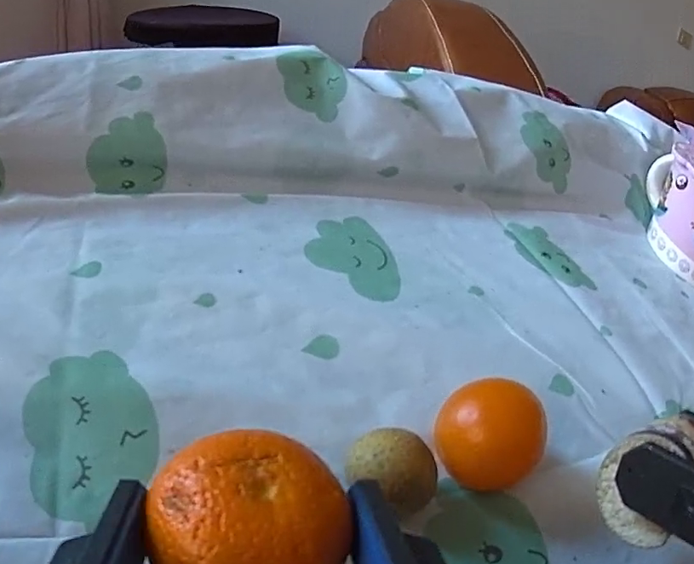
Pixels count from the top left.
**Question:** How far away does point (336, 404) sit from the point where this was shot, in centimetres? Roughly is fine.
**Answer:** 18 cm or so.

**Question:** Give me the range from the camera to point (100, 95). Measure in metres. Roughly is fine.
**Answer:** Estimated at 0.26 m.

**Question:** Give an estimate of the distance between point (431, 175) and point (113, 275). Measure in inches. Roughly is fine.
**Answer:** I get 8 in.

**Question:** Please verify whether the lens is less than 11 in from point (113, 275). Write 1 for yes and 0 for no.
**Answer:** 1

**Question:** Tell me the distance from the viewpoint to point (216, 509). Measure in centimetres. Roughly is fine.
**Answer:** About 9 cm.

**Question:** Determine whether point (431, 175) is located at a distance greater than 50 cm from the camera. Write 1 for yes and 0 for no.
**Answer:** 0

